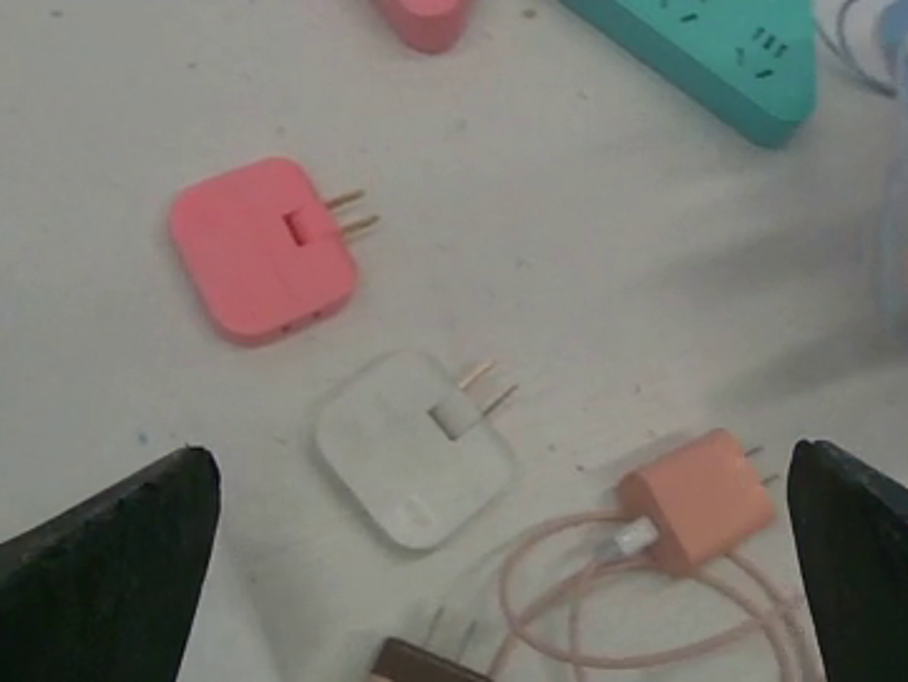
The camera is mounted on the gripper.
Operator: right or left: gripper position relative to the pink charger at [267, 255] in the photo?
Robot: right
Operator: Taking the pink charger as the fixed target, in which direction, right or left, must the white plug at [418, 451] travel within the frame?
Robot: left
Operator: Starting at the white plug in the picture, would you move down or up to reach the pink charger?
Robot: up
